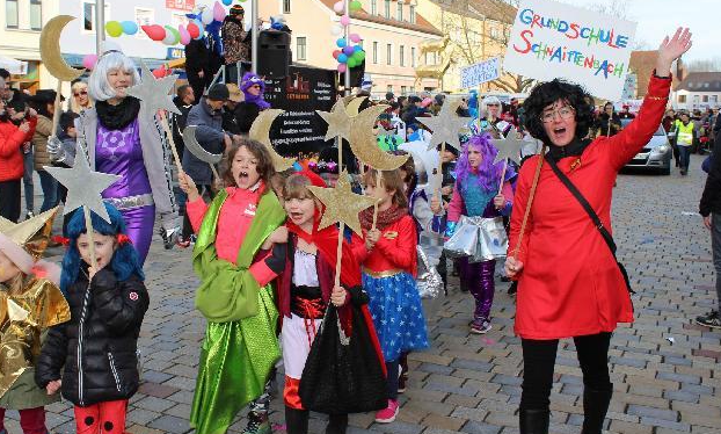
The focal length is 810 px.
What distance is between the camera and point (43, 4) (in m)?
35.6

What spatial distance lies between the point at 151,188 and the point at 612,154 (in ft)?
9.19

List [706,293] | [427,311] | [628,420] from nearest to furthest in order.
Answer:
[628,420] < [427,311] < [706,293]

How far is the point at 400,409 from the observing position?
16.1ft

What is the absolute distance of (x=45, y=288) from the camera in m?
3.50

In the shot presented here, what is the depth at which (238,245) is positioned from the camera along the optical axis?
415 cm

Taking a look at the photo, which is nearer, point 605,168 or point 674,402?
point 605,168

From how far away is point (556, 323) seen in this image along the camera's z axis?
360 centimetres

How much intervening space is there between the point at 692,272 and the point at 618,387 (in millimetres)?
4291

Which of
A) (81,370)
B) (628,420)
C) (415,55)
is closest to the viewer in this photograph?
(81,370)

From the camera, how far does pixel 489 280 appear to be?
21.8ft

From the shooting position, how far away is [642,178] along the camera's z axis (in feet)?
72.1

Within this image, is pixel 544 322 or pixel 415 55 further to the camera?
pixel 415 55

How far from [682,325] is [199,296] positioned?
4532 mm

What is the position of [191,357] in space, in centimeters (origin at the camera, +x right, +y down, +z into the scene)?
(-121, 101, 577)

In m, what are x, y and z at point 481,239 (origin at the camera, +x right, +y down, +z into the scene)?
(0.99, 0.18, 6.60)

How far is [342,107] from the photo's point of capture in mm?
4217

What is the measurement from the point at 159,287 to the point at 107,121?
334 cm

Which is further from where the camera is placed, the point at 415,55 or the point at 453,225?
the point at 415,55

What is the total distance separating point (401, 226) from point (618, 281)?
1.46m

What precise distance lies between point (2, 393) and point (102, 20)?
18.8ft

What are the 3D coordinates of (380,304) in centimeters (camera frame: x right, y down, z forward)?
(12, 52, 481)

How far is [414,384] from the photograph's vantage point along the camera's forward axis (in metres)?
5.36
